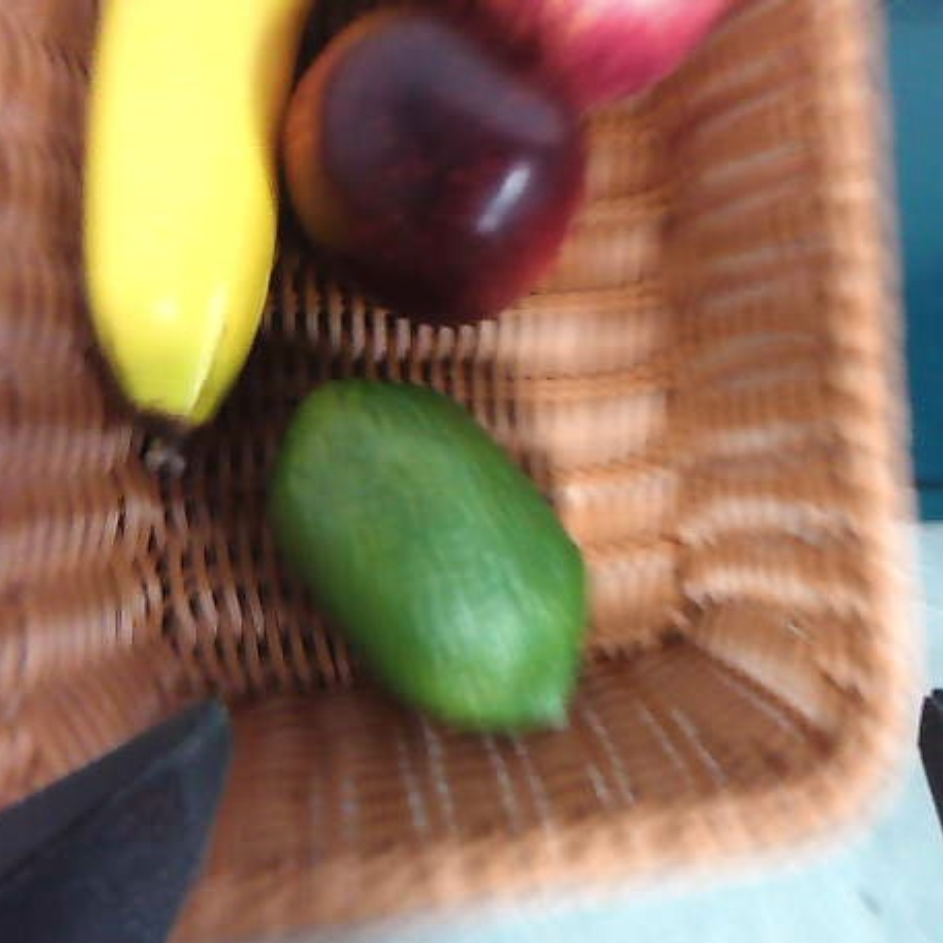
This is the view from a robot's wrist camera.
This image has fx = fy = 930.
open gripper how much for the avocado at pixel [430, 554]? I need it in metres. About 0.053 metres
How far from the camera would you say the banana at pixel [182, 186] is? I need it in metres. About 0.192 metres
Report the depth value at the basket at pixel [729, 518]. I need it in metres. About 0.238 metres
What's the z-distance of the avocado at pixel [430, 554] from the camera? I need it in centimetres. About 19.4 centimetres
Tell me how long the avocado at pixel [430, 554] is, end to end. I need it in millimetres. About 89 millimetres
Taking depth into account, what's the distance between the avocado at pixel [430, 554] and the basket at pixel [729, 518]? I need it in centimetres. About 8.2 centimetres
